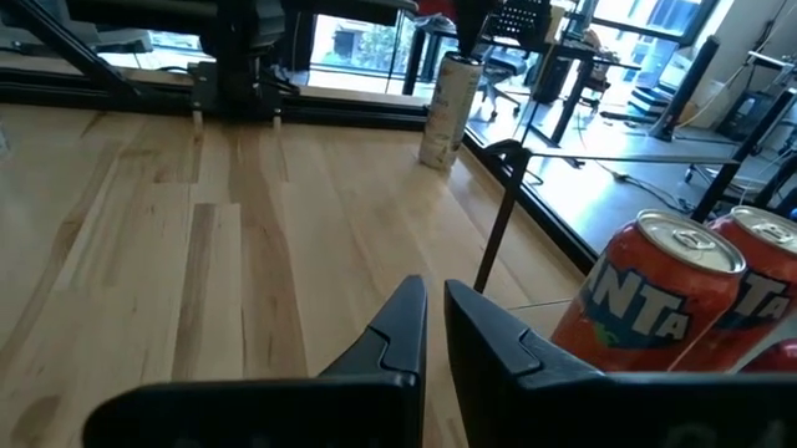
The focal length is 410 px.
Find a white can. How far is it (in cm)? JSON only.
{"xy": [457, 76], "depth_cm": 52.9}
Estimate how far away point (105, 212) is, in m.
0.381
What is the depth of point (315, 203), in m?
0.469
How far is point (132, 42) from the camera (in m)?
1.650
